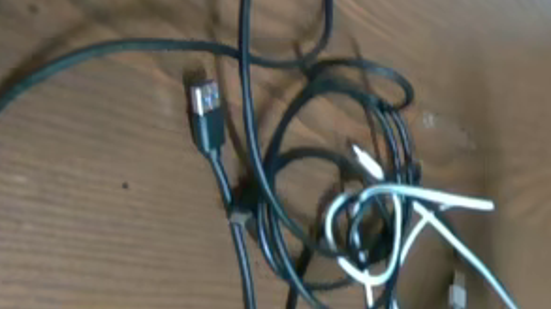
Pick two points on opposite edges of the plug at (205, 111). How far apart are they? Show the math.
Actual span ≈ 3.2 cm
Edges: (202, 82), (211, 153)
Apparent span = √((211 - 202)² + (153 - 82)²) = 72 px
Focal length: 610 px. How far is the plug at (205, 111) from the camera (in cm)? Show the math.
Distance = focal length × actual span / apparent span = 610 × 3.2 / 72 = 27.1 cm
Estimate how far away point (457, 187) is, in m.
0.477
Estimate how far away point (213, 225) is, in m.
0.287
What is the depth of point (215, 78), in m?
0.286
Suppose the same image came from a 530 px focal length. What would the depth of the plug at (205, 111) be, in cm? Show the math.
Distance = focal length × actual span / apparent span = 530 × 3.2 / 72 = 23.6 cm
